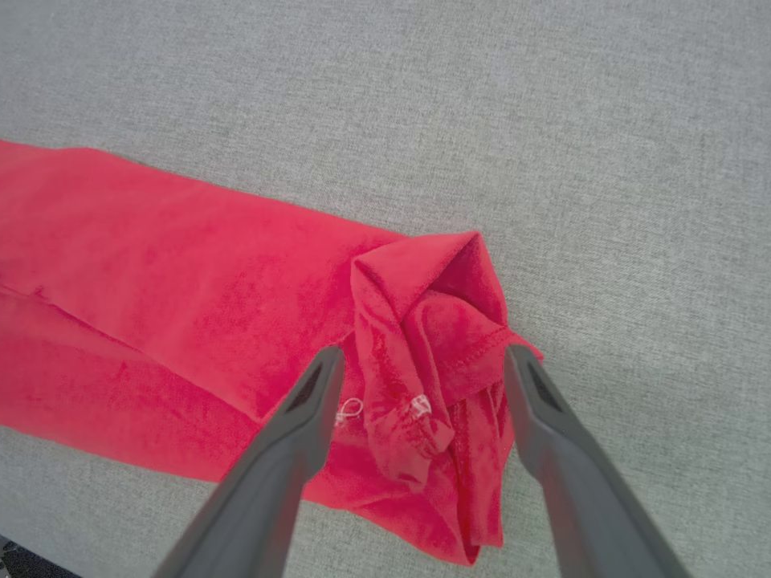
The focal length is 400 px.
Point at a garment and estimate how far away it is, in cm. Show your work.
Position in the image: (142, 265)
Endpoints: (171, 474), (233, 191)
Apparent span = sqrt((233 - 171)^2 + (474 - 191)^2) = 290 px
True span: about 13.8 cm
Depth = focal length * true span / apparent span = 400 * 13.8 / 290 = 19.0 cm
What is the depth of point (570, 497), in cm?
6.6
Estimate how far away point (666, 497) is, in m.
0.15
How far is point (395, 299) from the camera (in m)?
0.15
